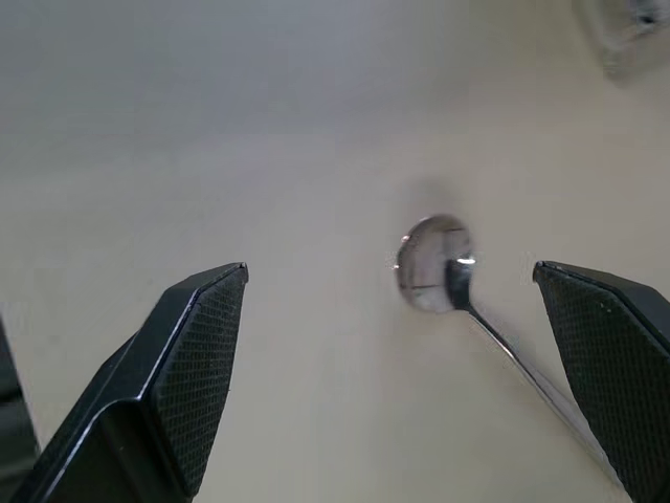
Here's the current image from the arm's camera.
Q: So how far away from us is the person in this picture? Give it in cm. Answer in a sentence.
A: I can't answer that: there isn't a person in the photo.
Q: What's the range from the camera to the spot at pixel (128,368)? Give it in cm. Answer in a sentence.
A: The distance between the camera and the spot at pixel (128,368) comes out to 6.1 cm.
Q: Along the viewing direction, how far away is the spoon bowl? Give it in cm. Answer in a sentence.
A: Along the camera's viewing axis, the spoon bowl is 20.0 cm out.
